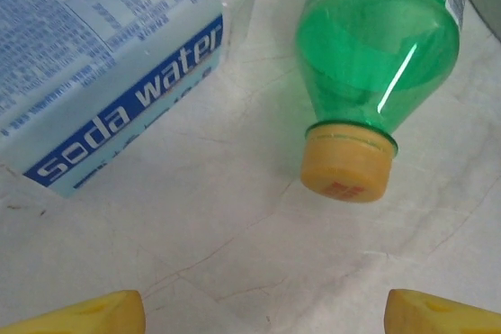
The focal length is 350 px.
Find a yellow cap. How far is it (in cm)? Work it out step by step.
Position in the image: (347, 167)
Edge pixels: (304, 154), (389, 171)
Span in pixels = √((389 - 304)² + (171 - 154)²) = 87 px
True span ≈ 2.8 cm
Distance = focal length · true span / span in pixels = 350 · 2.8 / 87 = 11.3 cm
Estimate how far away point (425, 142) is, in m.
0.17
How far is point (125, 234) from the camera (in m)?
0.13
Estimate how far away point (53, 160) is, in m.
0.10
